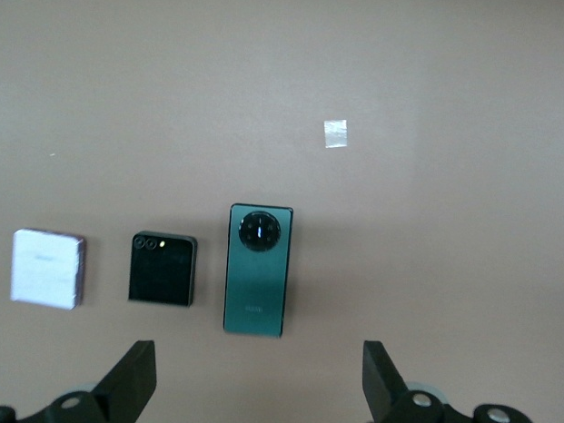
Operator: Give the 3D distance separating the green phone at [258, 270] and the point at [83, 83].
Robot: approx 28.8 cm
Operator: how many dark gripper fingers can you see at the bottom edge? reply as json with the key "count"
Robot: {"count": 2}
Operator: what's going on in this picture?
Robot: a green phone, a small black phone-like device, a pale squarish object and a little shiny square patch are on a plain beige surface, with two dark gripper fingers at the bottom.
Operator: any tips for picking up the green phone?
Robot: grip its long sides gently
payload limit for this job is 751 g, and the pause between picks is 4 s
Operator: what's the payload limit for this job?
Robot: 751 g
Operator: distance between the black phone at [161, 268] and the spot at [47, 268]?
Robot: Best guess: 13.3 cm.
